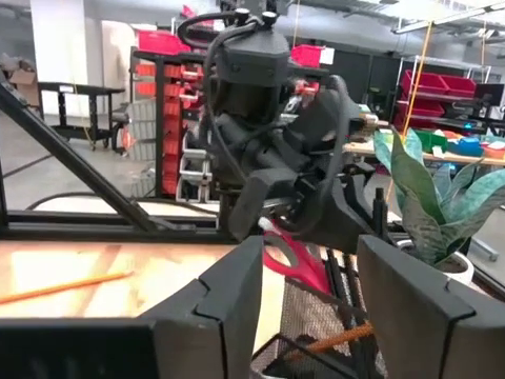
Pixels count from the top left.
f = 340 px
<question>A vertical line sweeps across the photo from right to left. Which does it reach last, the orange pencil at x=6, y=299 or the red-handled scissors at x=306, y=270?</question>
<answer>the orange pencil</answer>
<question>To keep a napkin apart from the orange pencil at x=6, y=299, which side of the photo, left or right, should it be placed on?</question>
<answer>right</answer>
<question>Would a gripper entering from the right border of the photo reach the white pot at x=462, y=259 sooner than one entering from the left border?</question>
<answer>yes</answer>
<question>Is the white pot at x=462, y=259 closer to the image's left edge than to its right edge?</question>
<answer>no</answer>
